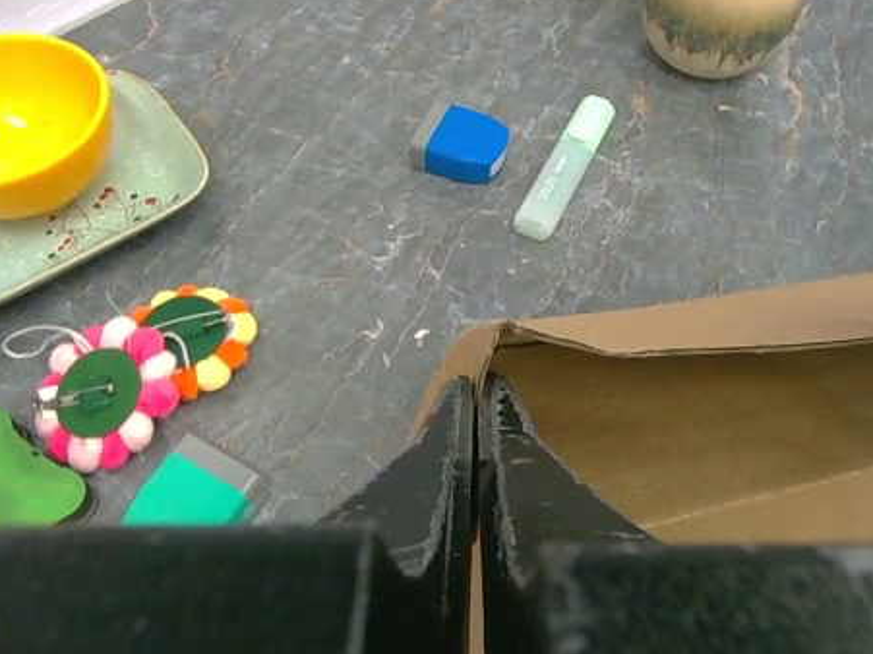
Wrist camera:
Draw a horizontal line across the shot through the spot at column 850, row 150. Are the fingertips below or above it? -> The fingertips appear below the spot at column 850, row 150 in the shot.
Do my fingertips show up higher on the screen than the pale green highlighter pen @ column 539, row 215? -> No.
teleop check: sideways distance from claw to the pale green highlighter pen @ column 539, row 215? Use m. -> I'd say 0.03 m right.
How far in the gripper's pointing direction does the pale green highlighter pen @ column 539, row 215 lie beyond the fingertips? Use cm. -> 23 cm more.
